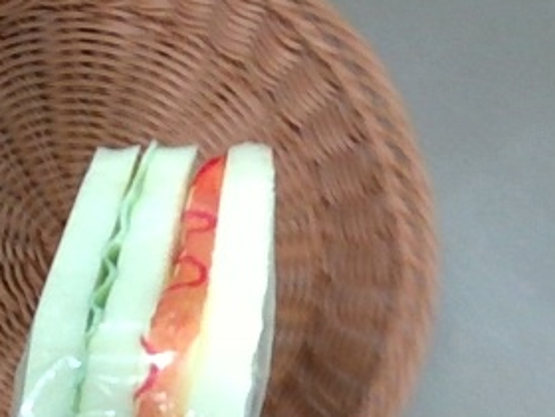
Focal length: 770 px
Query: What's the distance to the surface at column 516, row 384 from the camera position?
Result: 38.4 cm
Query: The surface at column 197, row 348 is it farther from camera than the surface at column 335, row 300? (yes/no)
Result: No
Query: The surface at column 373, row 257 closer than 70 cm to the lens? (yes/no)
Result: Yes
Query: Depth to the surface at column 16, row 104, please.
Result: 33.3 cm
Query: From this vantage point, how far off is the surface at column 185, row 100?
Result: 33.6 cm
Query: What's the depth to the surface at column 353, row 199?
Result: 32.9 cm
